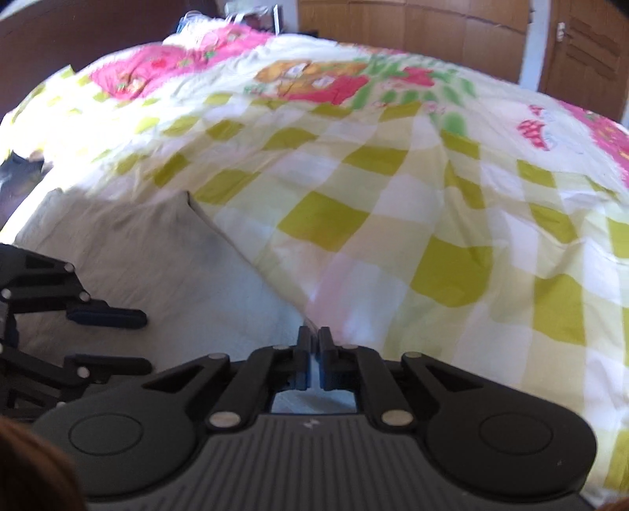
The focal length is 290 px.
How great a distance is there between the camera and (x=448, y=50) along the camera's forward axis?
4.546 feet

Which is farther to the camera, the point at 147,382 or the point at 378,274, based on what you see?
the point at 378,274

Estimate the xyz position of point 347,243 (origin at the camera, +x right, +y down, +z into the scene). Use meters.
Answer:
(0.027, -0.016, 0.213)

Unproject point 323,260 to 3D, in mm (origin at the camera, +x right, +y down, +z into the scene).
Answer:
(9, -3, 204)

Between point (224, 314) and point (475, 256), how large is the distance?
0.592ft

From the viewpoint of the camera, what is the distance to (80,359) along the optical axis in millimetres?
126

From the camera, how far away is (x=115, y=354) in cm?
16.1

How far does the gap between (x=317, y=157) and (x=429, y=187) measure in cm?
12.1

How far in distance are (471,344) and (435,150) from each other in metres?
0.204

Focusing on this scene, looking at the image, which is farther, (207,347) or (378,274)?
(378,274)

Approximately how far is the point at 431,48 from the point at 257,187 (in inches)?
78.80

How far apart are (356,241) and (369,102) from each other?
0.303 meters

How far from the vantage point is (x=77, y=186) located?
32.7 centimetres

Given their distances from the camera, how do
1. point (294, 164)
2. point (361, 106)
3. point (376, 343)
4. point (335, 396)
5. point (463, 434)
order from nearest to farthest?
point (463, 434)
point (335, 396)
point (376, 343)
point (294, 164)
point (361, 106)

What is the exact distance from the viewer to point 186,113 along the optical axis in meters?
0.433

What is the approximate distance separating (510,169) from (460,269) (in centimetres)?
20.3

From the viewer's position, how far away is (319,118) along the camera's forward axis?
0.370 metres

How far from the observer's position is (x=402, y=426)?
5.3 cm

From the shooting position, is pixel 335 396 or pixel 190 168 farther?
pixel 190 168

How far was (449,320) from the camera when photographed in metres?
0.165

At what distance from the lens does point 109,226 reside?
224 mm

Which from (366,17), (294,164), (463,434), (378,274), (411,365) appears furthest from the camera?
(366,17)

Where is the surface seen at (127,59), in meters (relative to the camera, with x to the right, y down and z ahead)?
(-0.571, -0.639, 0.604)
